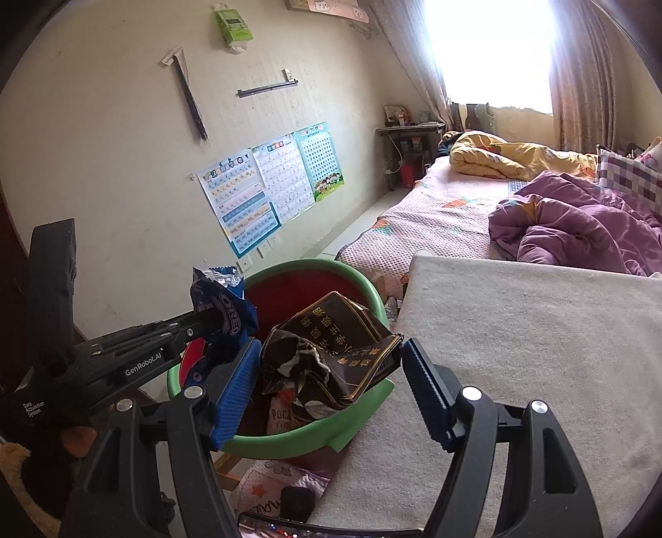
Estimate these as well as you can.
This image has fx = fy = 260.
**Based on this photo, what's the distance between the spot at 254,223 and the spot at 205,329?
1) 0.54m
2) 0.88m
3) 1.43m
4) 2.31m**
3)

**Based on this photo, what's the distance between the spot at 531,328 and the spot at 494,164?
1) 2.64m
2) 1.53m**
2)

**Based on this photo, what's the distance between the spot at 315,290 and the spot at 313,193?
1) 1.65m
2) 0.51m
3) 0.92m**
1)

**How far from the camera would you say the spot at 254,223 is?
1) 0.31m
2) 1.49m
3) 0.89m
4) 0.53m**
2)

